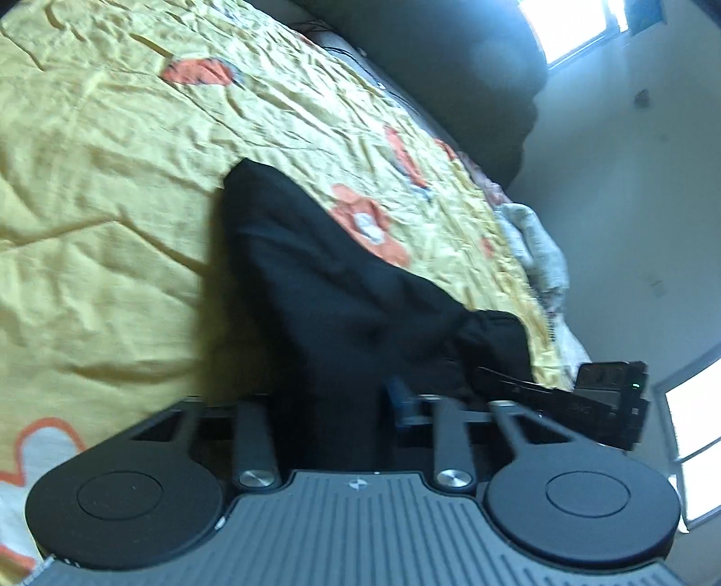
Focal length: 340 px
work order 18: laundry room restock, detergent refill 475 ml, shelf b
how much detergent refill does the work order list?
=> it lists 475 ml of detergent refill.
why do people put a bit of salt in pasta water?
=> it seasons the pasta while it cooks.
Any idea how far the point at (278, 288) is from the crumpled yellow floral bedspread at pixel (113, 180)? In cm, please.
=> 10.0 centimeters
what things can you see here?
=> bedspread, black cloth, gripper, black device, windows
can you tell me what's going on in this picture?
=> a black gripper is over a piece of dark cloth lying on a yellow flowery bedspread, with bright windows off to the right.
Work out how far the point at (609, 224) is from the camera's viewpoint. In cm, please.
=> 151.9 centimeters
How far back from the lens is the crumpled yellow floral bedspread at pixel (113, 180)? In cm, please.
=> 12.0 centimeters
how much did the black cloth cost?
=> can't tell from the photo
